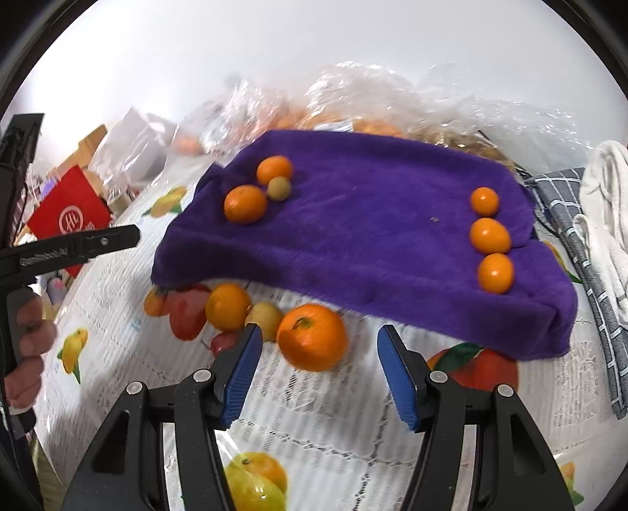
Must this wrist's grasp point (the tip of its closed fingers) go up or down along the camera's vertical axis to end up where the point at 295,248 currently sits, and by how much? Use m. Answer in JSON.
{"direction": "up", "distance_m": 0.052}

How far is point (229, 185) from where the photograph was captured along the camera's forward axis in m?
0.236

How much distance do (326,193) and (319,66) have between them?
0.264m

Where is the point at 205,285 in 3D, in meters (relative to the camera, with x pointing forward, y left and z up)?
(0.194, 0.099, -0.016)

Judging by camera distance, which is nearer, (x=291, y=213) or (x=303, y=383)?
(x=303, y=383)

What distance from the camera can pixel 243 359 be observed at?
8.7 centimetres

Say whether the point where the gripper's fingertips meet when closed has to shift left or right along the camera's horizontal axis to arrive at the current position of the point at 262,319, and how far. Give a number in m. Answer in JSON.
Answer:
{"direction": "left", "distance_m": 0.037}

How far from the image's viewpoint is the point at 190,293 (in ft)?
0.624

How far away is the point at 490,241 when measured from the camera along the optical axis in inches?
6.51

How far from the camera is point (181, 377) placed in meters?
0.146

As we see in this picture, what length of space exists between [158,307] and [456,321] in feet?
0.793

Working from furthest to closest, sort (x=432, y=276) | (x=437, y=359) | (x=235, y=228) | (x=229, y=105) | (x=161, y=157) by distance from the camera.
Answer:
1. (x=161, y=157)
2. (x=229, y=105)
3. (x=235, y=228)
4. (x=432, y=276)
5. (x=437, y=359)

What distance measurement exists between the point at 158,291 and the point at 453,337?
0.835 ft

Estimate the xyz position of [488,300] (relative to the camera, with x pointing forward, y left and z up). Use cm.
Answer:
(12.3, -10.6, -2.0)

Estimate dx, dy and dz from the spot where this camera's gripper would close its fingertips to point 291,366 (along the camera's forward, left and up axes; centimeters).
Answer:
(2.0, 1.9, -2.8)

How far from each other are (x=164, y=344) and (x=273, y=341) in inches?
3.80

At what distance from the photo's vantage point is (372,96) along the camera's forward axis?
279mm

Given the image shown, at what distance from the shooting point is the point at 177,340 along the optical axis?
0.539ft

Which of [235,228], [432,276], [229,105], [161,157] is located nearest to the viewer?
[432,276]

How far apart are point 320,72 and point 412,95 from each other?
0.486ft

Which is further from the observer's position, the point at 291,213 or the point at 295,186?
the point at 295,186

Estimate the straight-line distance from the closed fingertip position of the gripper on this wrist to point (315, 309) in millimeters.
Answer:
15

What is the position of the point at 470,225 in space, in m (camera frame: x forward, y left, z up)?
(0.202, -0.149, 0.041)

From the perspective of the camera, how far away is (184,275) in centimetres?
18.9

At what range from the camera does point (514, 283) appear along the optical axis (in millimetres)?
156

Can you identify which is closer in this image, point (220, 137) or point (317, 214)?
point (317, 214)

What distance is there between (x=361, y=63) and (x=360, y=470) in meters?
0.452
